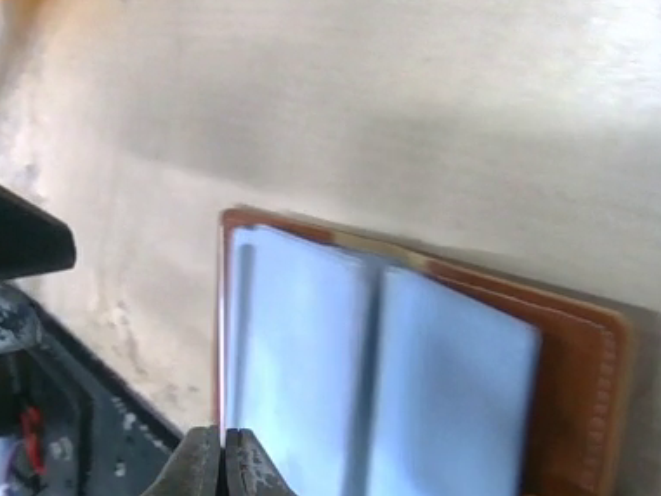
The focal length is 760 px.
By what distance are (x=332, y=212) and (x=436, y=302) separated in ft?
0.19

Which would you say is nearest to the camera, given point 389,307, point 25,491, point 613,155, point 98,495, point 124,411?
point 613,155

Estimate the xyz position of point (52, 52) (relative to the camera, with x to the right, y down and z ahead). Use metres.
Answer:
(-0.146, -0.102, 0.389)

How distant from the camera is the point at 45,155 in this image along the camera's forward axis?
0.41 metres

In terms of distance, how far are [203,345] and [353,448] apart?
0.10 metres

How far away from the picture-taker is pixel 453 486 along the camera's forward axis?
18.2 cm

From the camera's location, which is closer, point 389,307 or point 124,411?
point 389,307

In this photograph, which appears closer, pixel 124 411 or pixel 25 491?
pixel 124 411

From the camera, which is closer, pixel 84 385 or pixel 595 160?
pixel 595 160

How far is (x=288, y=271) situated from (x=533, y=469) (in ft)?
0.32

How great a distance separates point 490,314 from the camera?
0.563ft

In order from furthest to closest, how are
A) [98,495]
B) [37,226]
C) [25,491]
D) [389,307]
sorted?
[25,491] → [98,495] → [37,226] → [389,307]

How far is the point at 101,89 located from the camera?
1.146 feet

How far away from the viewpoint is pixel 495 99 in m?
0.19

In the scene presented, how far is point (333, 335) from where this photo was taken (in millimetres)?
223

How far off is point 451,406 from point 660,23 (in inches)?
3.59

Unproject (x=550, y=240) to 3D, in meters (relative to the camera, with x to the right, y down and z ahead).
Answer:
(0.049, -0.001, 0.180)

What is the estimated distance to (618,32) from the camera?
0.544ft

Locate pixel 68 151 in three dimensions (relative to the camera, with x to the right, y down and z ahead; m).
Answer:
(-0.137, -0.050, 0.385)

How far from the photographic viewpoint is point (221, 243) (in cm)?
27.9

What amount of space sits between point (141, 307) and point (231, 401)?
9.1 centimetres

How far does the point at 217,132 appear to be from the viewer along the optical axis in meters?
0.28

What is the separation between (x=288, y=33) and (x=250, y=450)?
0.522ft
